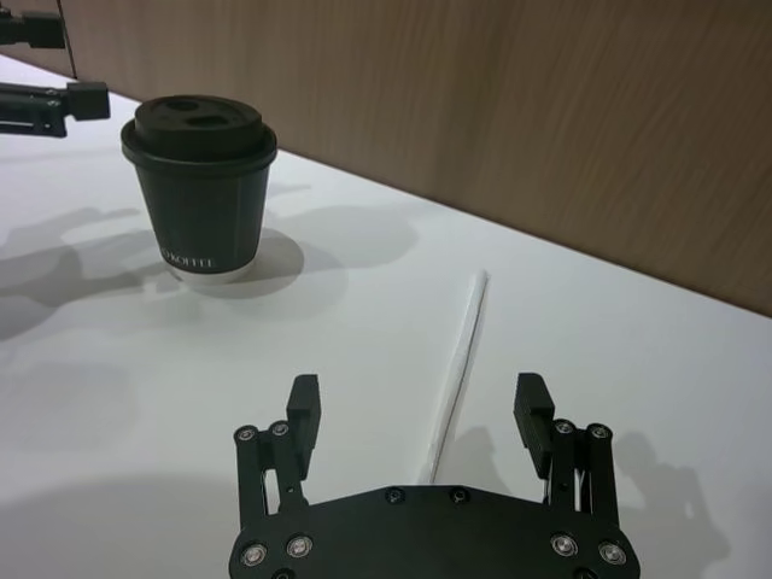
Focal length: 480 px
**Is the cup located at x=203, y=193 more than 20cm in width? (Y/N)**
N.

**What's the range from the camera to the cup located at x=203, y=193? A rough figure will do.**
Depth: 27cm.

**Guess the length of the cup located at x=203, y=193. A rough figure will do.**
I'd say 11cm.

